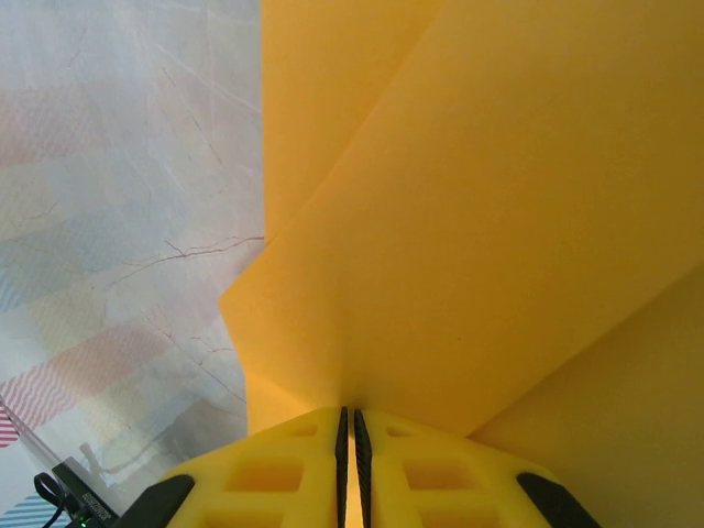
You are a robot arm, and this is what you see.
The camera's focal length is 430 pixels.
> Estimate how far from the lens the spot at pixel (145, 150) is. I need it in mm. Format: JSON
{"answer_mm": 101}
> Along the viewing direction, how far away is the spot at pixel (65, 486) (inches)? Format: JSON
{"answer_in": 16}
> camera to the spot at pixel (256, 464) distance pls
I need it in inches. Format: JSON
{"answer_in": 3}
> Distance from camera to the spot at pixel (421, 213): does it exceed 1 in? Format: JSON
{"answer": true}
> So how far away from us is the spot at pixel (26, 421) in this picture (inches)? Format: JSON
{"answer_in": 19}
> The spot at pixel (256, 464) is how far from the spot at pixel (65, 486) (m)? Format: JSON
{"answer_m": 0.46}
